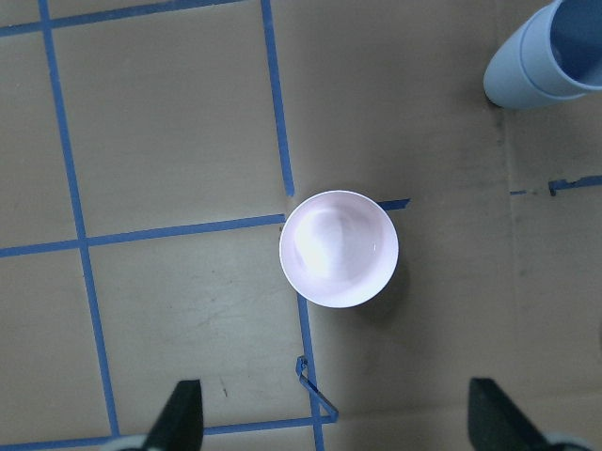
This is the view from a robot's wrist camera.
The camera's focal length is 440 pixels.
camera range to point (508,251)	18.7in
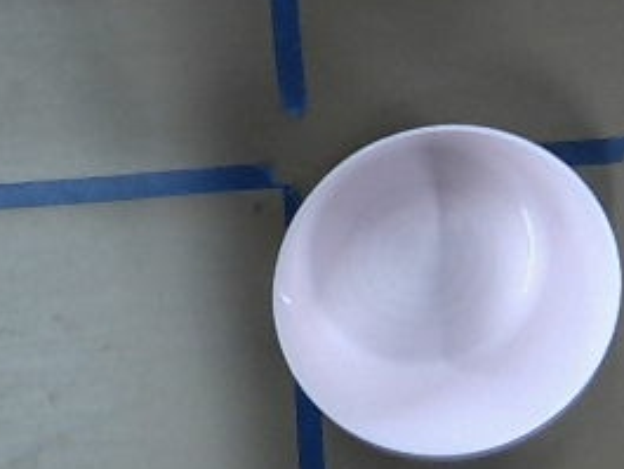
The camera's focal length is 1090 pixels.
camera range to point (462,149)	15.4in
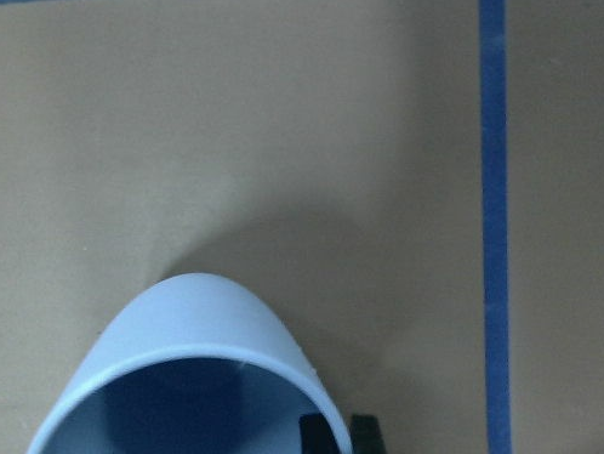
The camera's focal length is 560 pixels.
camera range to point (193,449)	7.6in
